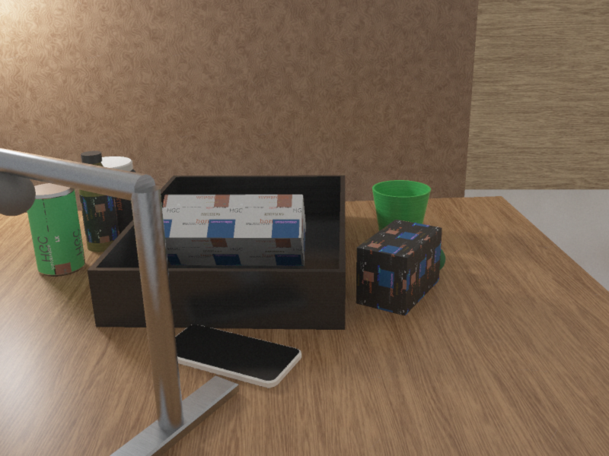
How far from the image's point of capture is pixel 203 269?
742 millimetres

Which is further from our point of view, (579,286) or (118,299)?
(579,286)

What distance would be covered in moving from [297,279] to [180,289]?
0.451ft

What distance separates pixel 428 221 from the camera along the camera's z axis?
43.09 inches

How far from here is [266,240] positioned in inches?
34.01

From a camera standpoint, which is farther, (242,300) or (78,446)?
(242,300)

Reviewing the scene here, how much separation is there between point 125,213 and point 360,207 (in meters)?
0.41

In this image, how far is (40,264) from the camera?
907 mm

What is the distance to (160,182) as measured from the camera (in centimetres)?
144.8

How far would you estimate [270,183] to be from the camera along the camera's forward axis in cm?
110.7

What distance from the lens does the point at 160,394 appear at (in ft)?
1.83

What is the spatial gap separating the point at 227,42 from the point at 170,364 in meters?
0.95

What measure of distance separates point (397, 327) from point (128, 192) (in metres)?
0.39

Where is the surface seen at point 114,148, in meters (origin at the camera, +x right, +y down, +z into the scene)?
(-0.419, -0.176, 1.416)

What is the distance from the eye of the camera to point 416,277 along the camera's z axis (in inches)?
31.16

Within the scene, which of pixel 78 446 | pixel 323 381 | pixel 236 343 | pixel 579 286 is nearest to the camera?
pixel 78 446

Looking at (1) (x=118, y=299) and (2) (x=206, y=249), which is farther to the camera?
(2) (x=206, y=249)

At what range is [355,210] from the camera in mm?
1154

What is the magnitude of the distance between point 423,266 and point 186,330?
303mm

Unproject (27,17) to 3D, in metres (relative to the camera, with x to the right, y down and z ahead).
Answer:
(-0.566, -0.431, 1.312)

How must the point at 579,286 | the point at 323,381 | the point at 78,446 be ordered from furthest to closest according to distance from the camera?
1. the point at 579,286
2. the point at 323,381
3. the point at 78,446

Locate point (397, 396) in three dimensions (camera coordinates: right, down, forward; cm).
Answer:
(9.2, 16.6, 63.0)

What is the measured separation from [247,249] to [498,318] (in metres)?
0.34
